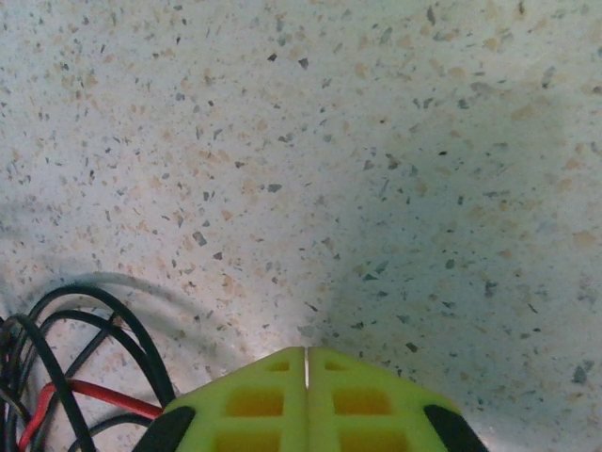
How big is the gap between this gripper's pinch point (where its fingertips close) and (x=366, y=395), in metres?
0.02

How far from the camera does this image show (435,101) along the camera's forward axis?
0.260 feet

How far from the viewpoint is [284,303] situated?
10.0 centimetres

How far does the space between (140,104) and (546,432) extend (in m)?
0.13

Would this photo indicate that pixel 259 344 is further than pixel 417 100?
Yes

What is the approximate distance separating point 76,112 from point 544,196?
0.13 m

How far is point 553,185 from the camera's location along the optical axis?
2.91 inches

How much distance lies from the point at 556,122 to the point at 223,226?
0.08 m

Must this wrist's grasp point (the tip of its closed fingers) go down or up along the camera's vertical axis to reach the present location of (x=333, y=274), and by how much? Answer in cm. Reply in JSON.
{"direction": "up", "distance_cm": 2.3}

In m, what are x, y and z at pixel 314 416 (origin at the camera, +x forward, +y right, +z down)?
(0.061, 0.002, 0.031)

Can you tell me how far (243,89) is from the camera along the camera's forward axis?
95 millimetres

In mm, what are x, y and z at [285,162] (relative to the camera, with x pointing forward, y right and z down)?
(94, -4, -17)

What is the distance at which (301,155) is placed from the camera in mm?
92

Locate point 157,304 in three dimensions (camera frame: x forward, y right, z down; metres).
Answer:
(0.116, -0.046, 0.024)

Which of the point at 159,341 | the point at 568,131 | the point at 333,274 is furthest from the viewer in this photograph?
the point at 159,341

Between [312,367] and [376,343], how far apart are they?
22 millimetres

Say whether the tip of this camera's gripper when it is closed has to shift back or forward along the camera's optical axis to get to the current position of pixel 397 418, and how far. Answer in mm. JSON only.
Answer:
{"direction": "back", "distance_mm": 33}

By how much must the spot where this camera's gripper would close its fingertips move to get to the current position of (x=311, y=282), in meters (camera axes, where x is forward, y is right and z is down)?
(0.003, 0.001, -0.021)

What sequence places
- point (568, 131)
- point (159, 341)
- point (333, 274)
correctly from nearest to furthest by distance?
point (568, 131) < point (333, 274) < point (159, 341)

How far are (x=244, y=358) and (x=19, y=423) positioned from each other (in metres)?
0.12

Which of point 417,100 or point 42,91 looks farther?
point 42,91

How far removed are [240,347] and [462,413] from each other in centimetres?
6.1

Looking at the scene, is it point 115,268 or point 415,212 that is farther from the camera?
point 115,268

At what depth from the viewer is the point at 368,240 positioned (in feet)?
0.29

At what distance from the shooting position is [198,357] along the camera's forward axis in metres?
0.11

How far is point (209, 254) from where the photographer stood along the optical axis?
106mm

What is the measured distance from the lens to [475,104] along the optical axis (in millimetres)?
77
